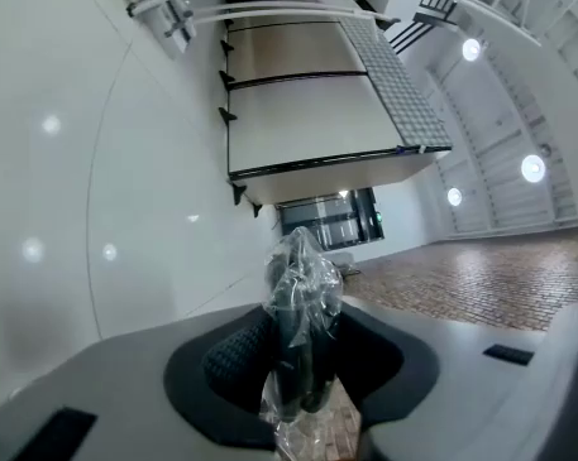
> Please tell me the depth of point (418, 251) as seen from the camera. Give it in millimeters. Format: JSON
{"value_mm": 4751}
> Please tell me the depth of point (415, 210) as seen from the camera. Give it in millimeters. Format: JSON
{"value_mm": 5560}
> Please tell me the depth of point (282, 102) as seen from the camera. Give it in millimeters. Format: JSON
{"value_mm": 1301}
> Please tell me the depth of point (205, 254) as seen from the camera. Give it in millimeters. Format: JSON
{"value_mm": 786}
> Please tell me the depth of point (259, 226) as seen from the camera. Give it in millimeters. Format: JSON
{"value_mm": 2231}
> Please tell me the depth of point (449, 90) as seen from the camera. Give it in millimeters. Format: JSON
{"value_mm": 3708}
